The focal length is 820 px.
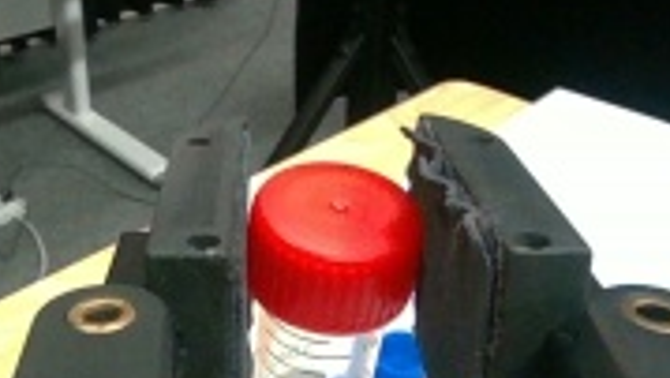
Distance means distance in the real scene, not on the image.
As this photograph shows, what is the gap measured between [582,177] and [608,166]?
0.029 m

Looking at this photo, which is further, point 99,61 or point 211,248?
point 99,61

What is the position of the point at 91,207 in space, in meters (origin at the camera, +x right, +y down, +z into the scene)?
(-0.496, 0.038, 1.612)

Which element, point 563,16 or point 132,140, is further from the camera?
point 132,140

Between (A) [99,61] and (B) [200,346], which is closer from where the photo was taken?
(B) [200,346]

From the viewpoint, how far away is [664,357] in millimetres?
69

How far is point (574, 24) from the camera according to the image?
129.1cm

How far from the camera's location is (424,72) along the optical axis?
163.9cm

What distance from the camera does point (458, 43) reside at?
1529 millimetres

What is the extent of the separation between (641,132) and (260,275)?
0.595 metres

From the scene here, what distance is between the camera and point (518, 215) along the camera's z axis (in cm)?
8.2

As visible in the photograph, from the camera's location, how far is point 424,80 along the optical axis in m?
1.645

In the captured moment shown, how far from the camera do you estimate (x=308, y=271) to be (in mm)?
87

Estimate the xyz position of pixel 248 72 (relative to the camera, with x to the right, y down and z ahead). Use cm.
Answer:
(-24.3, -32.1, 222.9)

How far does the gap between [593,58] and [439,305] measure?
127.0 centimetres

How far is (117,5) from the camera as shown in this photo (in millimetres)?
2412

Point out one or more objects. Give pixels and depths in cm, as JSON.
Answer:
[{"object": "red-capped tube", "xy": [323, 361], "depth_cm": 9.4}]

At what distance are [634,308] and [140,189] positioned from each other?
1.661 m
